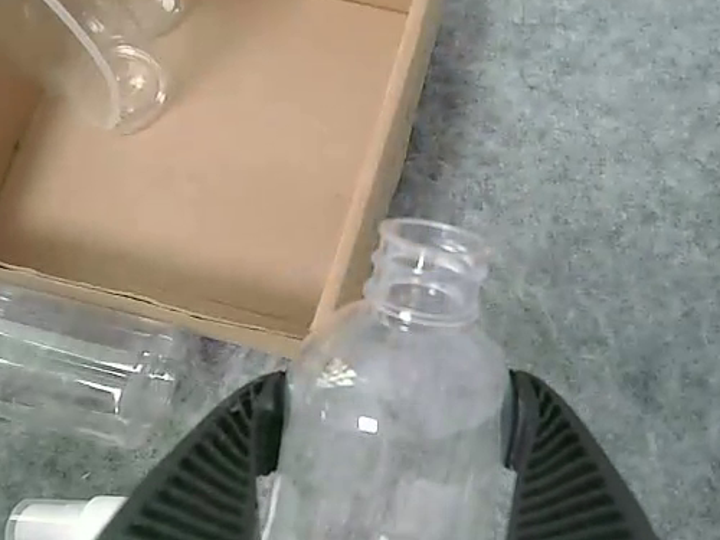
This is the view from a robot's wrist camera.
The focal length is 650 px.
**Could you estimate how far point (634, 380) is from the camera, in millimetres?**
231mm

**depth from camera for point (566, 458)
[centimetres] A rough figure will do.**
10cm

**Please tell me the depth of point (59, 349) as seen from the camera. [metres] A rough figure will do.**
0.25m

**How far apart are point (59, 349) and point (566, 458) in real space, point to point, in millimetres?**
204mm

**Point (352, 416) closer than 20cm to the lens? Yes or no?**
yes

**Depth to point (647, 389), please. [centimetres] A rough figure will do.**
23cm

